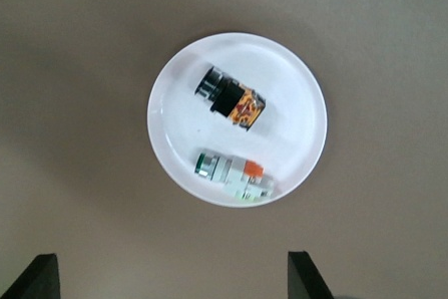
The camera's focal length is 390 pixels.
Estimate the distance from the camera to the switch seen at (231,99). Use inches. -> 15.0 inches
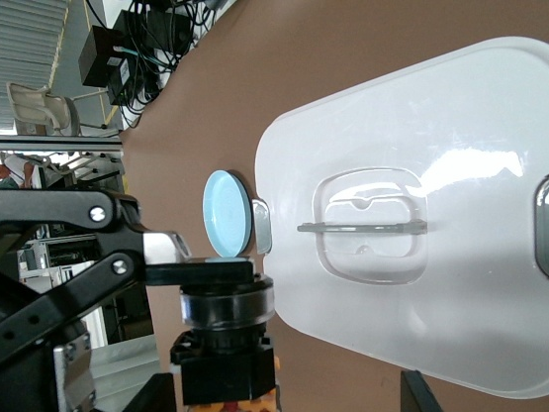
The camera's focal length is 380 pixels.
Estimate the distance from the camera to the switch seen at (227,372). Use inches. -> 5.6 inches
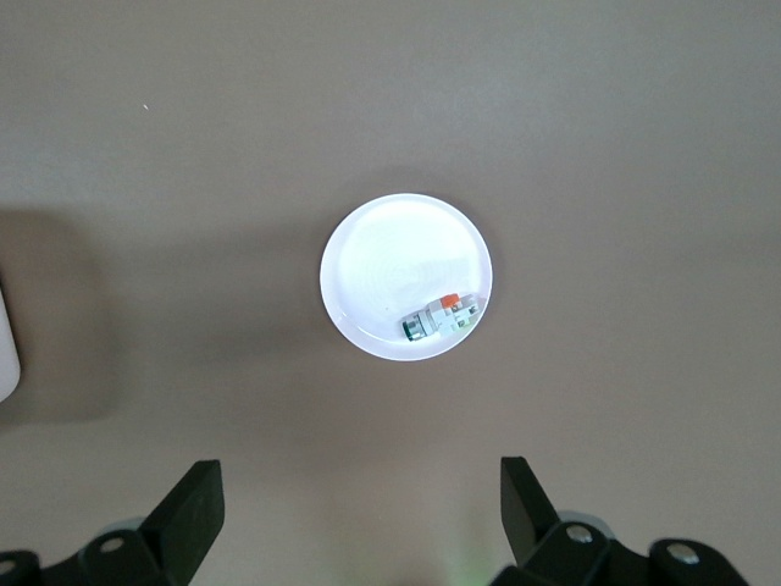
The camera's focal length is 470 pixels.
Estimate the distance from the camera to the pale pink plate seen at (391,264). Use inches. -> 20.2 inches
